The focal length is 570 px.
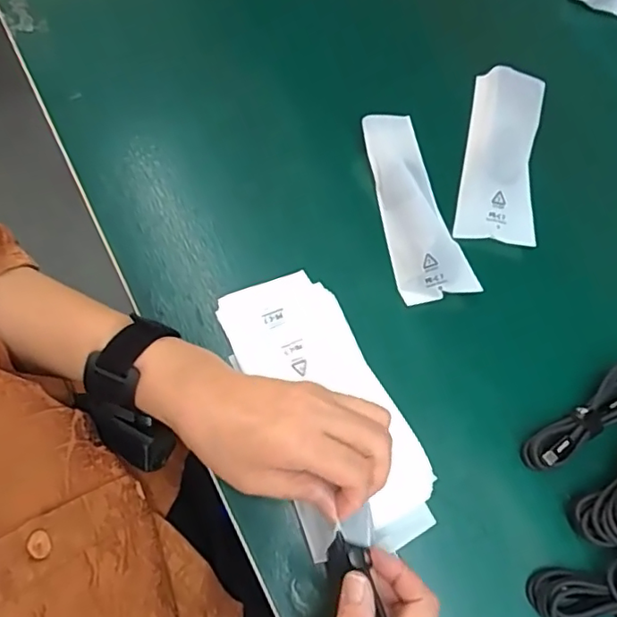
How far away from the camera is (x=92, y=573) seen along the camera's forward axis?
26.5cm

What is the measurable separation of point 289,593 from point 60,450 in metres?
0.186

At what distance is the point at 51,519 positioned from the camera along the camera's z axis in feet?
0.843

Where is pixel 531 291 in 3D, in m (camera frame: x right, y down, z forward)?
(0.183, -0.014, 0.457)

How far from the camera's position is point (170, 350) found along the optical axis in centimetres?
35.5

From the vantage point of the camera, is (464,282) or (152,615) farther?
(464,282)

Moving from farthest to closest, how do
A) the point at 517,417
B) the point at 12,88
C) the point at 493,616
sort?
the point at 12,88
the point at 517,417
the point at 493,616

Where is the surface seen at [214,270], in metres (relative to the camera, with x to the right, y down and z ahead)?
(-0.073, -0.029, 0.447)

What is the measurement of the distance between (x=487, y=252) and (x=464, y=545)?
226mm

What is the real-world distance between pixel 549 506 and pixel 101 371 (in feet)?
1.047

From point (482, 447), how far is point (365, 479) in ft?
0.480

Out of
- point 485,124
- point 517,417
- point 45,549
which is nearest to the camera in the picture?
point 45,549

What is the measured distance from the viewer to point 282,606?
374 millimetres

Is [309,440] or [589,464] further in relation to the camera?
[589,464]

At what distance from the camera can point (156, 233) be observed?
1.518ft

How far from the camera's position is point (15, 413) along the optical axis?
28.2cm

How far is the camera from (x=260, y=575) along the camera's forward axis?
376 mm

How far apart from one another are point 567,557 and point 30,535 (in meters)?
0.343

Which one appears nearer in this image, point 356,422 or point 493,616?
point 356,422

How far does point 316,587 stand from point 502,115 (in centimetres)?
39.7

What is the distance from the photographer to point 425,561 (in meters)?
0.383

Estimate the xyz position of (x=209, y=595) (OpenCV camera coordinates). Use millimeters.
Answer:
(-70, 206, 406)

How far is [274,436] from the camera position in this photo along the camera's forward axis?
308 mm
